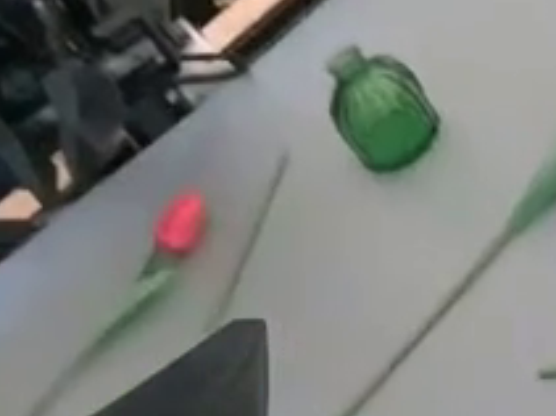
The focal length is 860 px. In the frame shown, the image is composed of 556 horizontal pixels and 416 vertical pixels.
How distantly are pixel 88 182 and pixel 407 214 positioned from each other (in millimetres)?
368

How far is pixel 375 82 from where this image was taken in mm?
562

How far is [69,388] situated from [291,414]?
21.2cm

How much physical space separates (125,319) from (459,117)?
288 millimetres

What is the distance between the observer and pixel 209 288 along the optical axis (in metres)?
0.615

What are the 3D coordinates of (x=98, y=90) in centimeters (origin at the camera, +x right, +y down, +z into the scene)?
(-11.4, -7.6, 56.2)

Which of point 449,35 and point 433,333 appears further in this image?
point 449,35

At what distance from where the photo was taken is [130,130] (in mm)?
773

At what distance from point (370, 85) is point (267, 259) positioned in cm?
14.1

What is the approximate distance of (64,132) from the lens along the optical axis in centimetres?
54.3

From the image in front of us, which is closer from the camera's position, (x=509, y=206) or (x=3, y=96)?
(x=509, y=206)

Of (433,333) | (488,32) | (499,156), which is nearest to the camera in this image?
(433,333)

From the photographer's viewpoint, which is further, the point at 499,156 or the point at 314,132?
the point at 314,132

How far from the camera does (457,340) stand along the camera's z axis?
461 millimetres

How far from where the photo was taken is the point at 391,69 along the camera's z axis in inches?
22.30

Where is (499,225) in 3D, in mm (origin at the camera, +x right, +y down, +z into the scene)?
(132, 10, 497)

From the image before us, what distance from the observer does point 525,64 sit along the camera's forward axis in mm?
574

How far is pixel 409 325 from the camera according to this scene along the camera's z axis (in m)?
0.488

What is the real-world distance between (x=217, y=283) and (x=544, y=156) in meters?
0.246

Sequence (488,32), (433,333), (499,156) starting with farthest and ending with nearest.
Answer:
(488,32) → (499,156) → (433,333)

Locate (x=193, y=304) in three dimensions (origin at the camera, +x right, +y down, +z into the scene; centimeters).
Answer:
(-5.8, 6.8, 61.4)

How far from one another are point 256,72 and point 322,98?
105 millimetres

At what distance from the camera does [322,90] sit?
69.5 centimetres
